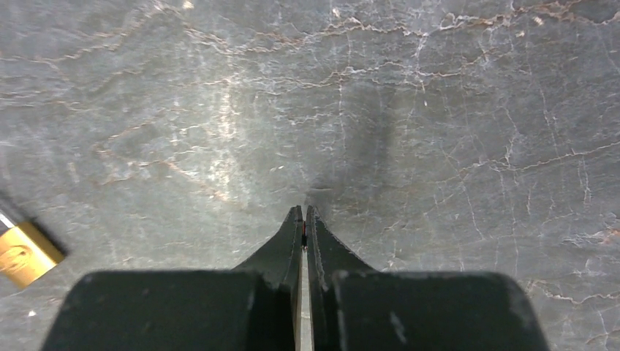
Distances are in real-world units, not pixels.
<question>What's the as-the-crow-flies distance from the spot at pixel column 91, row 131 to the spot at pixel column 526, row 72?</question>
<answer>approx. 20.5 cm</answer>
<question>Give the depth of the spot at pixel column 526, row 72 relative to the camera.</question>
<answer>approx. 13.0 cm</answer>
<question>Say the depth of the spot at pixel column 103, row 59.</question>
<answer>approx. 14.7 cm</answer>
